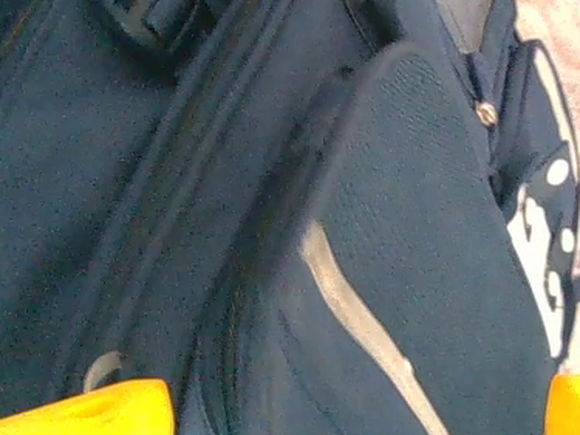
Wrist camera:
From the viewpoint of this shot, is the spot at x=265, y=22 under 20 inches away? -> Yes
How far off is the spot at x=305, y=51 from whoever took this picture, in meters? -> 0.187
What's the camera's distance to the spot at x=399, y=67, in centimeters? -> 17.7
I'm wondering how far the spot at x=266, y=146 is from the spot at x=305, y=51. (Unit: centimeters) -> 4.0
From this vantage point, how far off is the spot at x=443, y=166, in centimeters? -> 20.1
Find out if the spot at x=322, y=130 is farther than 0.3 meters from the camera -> No
